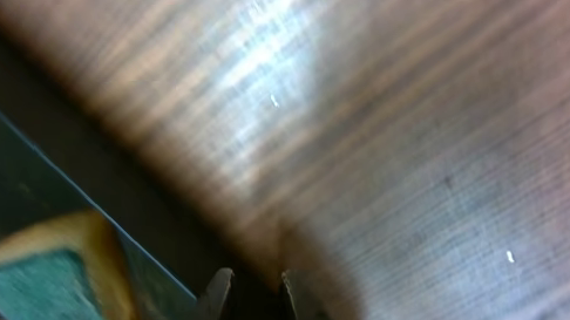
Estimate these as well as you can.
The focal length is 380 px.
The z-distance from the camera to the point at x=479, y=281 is 14.1 cm.
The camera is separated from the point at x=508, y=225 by 13.4 cm.
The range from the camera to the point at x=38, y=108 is 12.8 cm.
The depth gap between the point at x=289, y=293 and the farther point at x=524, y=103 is 4.4 cm.
